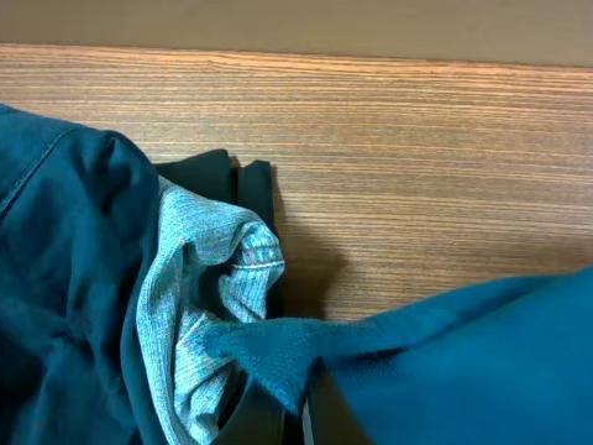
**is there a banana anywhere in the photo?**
no, there's no banana in view.

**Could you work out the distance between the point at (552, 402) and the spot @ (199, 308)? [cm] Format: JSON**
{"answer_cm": 17.6}

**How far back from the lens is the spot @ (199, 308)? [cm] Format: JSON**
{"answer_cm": 16.6}

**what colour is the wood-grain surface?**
it's brown with darker streaks.

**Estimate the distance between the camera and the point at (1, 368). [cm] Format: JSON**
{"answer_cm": 16.9}

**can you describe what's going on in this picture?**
several pieces of fabric are bunched up on a brown wood-grain surface, including dark teal cloth on the left, a lighter blue-grey piece beside it and a brighter blue cloth on the right. the dark tips of a gripper show at the bottom, right by the blue cloth. a plain brownish-grey strip runs along the top.

